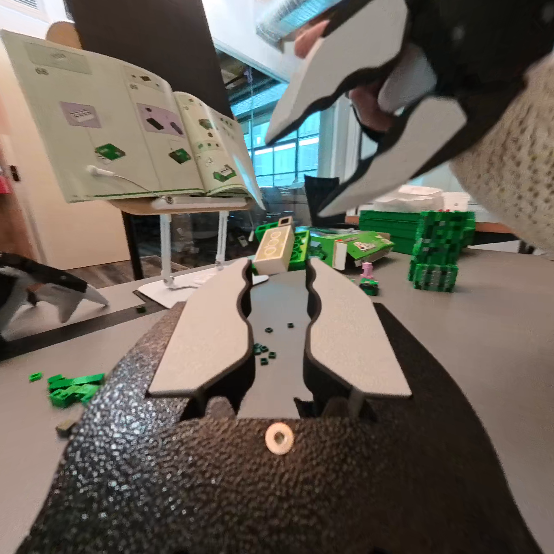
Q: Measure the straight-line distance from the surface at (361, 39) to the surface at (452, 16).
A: approximately 43 mm
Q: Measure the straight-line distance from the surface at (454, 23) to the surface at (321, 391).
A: approximately 180 mm
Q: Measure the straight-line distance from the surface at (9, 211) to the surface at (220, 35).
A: approximately 2563 mm
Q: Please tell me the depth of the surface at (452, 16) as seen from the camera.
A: approximately 112 mm
